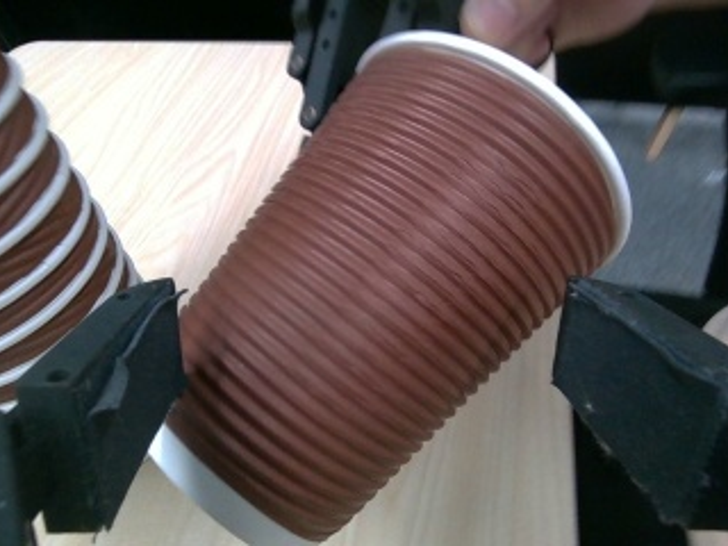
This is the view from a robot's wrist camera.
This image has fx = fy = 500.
Operator: Taking 180 mm as the threshold, is the spot at (260, 174) beyond it from the camera?
Robot: Yep.
Operator: Find any cup and give the pixel.
Robot: (383, 283)
